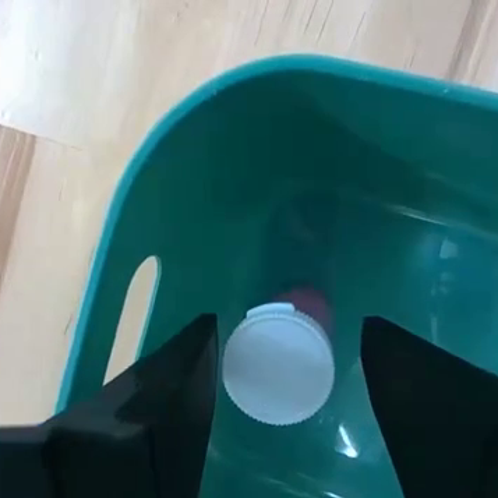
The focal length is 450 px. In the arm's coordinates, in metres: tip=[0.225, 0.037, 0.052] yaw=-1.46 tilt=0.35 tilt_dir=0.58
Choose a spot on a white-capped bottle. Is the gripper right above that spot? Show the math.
White-capped bottle: pixel (276, 366)
Where the gripper would land: (292, 333)
Error right in the picture ≈ -0.004 m
Error up in the picture ≈ -0.007 m
Picture right, in the arm's axes = (cos(yaw), sin(yaw)) = (cos(-1.46), sin(-1.46)) = (0.111, -0.994)
Picture up, in the arm's axes = (-sin(yaw), cos(yaw)) = (0.994, 0.111)
Move = error right * picture right + error up * picture up = -0.004 * (0.111, -0.994) + (-0.007) * (0.994, 0.111) = (-0.007, 0.003) m
Goal = tip + move = (0.225, 0.037) + (-0.007, 0.003) = (0.218, 0.040) m
Distance to move = sqrt((-0.007)^2 + 0.003^2) = 0.008 m
Lined up (within 0.02 m)? 0.008 < 0.02, so yes
